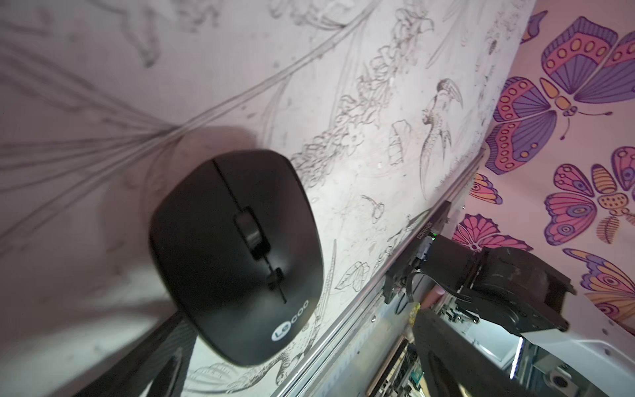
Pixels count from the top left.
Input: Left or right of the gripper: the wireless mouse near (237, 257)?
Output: Left
